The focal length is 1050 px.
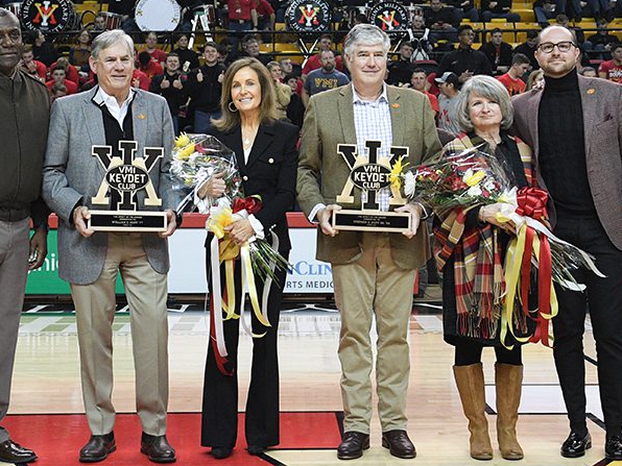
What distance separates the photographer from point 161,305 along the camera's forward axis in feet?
15.1

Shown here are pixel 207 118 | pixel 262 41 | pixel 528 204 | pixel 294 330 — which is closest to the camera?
pixel 528 204

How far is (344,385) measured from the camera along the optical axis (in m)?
4.69

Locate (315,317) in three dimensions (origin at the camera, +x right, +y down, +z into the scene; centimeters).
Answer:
(4, 73, 911)

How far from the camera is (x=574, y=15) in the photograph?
54.7ft

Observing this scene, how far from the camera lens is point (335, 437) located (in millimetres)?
4958

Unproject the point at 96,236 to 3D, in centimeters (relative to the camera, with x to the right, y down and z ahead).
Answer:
(-92, 1, 448)

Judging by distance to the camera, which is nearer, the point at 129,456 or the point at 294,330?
the point at 129,456

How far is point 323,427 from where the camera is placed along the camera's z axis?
5132mm

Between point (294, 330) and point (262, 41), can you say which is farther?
point (262, 41)

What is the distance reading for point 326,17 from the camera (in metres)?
14.4

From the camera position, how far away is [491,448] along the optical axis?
4637 millimetres

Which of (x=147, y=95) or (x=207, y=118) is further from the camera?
(x=207, y=118)

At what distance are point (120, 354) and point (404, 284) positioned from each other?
3.07 meters

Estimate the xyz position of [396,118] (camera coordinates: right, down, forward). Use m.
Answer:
(0.38, -0.51, 4.68)

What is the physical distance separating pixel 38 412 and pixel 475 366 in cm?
235

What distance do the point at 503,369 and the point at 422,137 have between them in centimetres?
109

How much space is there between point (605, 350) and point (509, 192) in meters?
0.88

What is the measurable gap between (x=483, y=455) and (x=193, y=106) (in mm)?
7907

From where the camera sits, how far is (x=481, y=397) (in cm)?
463

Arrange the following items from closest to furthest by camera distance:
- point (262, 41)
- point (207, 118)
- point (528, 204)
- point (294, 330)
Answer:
point (528, 204)
point (294, 330)
point (207, 118)
point (262, 41)

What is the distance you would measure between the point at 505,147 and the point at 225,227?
49.8 inches

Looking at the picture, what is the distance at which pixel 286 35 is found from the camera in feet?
50.1
